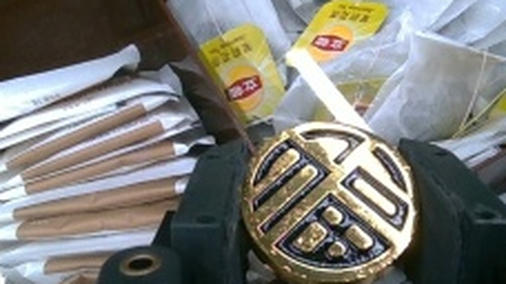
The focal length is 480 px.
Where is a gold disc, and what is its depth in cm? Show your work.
Location: (329, 194)
Edge pixels: (243, 206), (413, 206)
Size in pixels = 413 - 243 = 170 px
True size ≈ 2.8 cm
Distance = focal length × true size / size in pixels = 480 × 2.8 / 170 = 7.9 cm
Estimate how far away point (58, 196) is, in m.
0.13
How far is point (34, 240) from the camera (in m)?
0.12
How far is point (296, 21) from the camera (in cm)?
17.7
